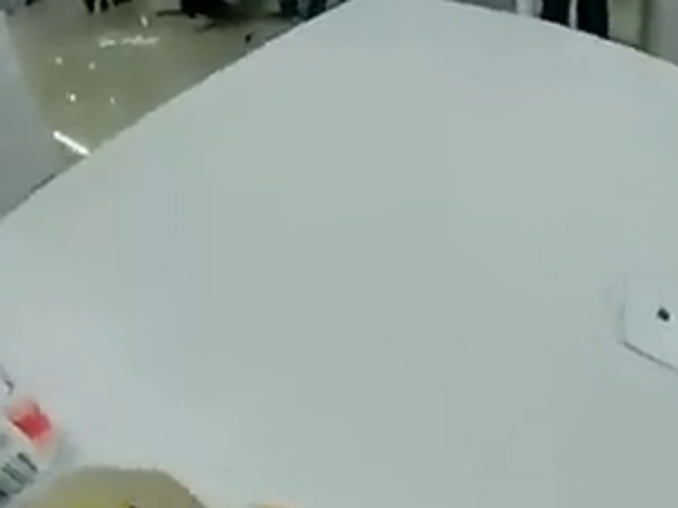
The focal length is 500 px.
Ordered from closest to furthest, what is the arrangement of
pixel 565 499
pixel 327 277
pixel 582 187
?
1. pixel 565 499
2. pixel 327 277
3. pixel 582 187

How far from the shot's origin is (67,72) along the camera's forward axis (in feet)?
9.195

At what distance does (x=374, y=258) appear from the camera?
12.15 inches

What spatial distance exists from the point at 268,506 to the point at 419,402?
0.087m

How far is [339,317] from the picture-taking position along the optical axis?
0.902ft

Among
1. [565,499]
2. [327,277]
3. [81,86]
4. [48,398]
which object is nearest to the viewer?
[565,499]

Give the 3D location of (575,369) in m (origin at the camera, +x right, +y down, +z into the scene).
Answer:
(0.132, 0.057, 0.246)

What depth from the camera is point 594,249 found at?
314 millimetres

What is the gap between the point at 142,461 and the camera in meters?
0.207

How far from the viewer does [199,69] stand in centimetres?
251.6

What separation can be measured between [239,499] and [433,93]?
410 millimetres

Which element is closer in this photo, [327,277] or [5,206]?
[327,277]

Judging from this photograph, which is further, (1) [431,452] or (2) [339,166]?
(2) [339,166]

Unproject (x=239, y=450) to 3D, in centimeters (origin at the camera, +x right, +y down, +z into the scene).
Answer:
(-4.3, 9.1, 21.5)

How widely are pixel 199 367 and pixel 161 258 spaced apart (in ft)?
0.314

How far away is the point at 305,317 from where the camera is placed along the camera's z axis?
10.82 inches

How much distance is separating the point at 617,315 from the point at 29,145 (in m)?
1.898

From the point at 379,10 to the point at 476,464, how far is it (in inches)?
26.59

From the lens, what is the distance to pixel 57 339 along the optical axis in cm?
26.1

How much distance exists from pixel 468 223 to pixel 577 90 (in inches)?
11.68

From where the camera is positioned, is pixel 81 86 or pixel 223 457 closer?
pixel 223 457

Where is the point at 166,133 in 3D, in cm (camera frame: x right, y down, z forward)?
(-15.6, -11.5, 43.8)

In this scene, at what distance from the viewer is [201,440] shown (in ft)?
0.714
